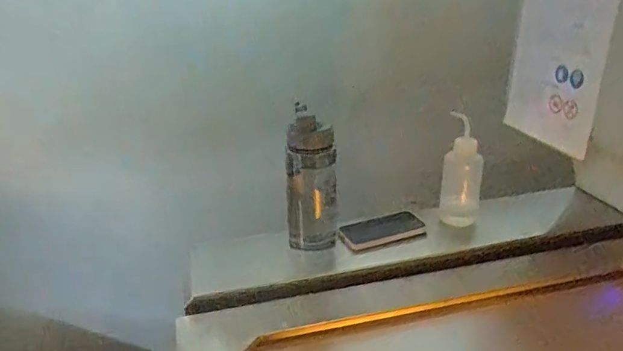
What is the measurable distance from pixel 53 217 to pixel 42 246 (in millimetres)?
139

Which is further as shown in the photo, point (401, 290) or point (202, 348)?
point (401, 290)

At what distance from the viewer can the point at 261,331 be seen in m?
0.724

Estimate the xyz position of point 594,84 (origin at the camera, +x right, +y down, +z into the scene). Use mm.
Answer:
(443, -142, 754)

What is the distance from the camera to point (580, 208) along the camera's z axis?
3.621ft

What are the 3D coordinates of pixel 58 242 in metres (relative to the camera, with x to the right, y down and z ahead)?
(-0.779, 0.207, 1.482)

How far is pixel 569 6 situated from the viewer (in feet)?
2.551

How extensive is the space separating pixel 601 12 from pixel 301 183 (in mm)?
556

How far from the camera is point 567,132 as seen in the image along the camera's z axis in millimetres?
797

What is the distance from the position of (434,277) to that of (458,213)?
0.591ft

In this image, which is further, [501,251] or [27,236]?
[27,236]

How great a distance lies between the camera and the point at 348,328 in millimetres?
775

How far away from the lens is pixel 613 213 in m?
1.081

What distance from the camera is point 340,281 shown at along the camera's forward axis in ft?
2.743

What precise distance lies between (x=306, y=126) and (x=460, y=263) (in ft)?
1.231

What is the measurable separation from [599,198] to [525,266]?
0.348 metres

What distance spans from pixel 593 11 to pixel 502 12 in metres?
0.429

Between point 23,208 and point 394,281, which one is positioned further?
point 23,208

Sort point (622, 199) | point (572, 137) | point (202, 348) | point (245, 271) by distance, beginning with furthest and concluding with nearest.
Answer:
point (245, 271)
point (622, 199)
point (572, 137)
point (202, 348)

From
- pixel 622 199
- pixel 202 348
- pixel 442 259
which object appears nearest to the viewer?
pixel 202 348

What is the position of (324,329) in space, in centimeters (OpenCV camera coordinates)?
(2.0, 24.2, 75.8)

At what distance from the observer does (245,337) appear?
709mm

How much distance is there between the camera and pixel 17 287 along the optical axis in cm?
153.4
